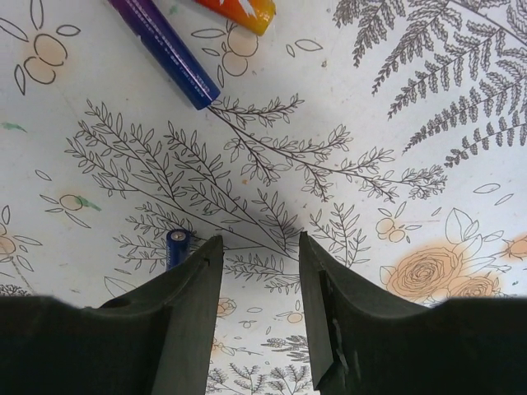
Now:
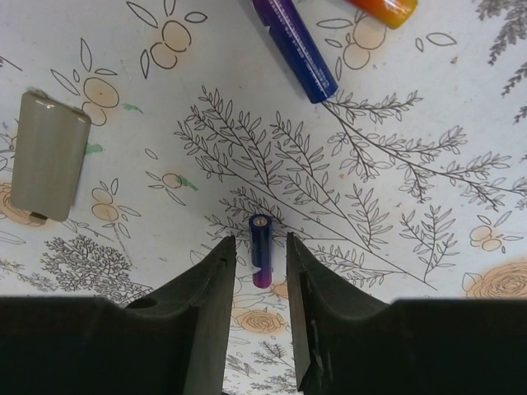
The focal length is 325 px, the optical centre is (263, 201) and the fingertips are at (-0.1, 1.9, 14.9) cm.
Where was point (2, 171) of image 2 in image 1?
out of view
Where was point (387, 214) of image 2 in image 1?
[296, 216]
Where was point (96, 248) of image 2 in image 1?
out of view
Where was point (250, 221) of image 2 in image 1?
[168, 237]
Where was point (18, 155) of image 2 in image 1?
out of view
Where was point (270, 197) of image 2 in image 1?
[178, 210]
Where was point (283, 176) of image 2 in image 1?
[187, 187]
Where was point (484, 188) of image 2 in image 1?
[378, 181]
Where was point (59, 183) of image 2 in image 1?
out of view
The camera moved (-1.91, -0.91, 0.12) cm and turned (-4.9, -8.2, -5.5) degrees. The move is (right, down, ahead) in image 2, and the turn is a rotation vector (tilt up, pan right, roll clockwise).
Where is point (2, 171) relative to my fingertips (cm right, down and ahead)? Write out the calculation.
Same point in image 1: out of view, so can't triangulate
Estimated depth ≈ 14.4 cm
Right of the camera ≈ -11.8 cm
Down from the camera ≈ -1.3 cm
Offset = (right, down, depth) - fingertips = (-11.8, -1.3, 14.4) - (-0.1, 1.9, 14.9) = (-11.7, -3.2, -0.5) cm
Between the fingers? no
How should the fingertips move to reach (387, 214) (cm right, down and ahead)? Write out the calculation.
Same point in image 1: (296, 216)
Lens distortion: small
With the camera's turn undone = (296, 216) rotated by (4.9, 8.2, 5.5) degrees = (344, 194)
Shift in x = 344 - 387 = -43 px
Pixels from centre = 344 - 263 = 81 px
Depth = (focal length · move right - pixels from centre · move ahead) / shift = (325 · (-1.91) - 81 · 0.12) / (-43) = (-620.75 - 9.72) / (-43) = -630.47 / (-43) = 14.7 cm
Right of the camera = (x - centre x) · depth / focal length = (387 - 263) · 14.7 / 325 = 5.6 cm
Down from the camera = (y - centre y) · depth / focal length = (214 - 201) · 14.7 / 325 = 0.6 cm
Offset = (right, down, depth) - fingertips = (5.6, 0.6, 14.7) - (-0.1, 1.9, 14.9) = (5.7, -1.3, -0.2) cm
Between the fingers? no
